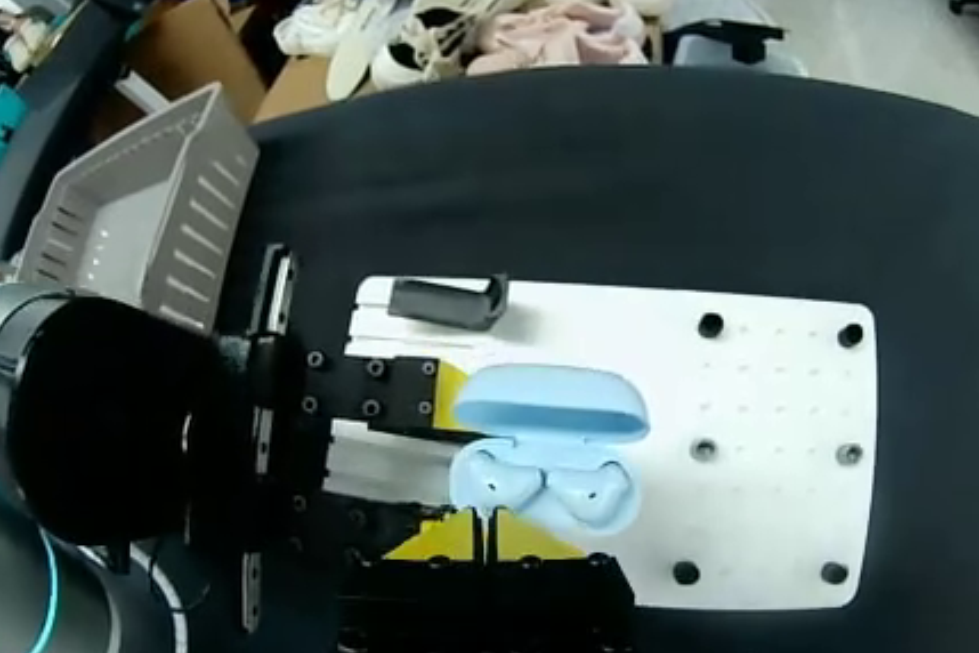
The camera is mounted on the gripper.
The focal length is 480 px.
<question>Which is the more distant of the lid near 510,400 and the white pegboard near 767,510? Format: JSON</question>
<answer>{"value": "white pegboard"}</answer>
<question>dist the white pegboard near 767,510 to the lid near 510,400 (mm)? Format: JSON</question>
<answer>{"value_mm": 169}</answer>
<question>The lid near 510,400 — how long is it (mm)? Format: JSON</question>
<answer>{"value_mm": 43}</answer>
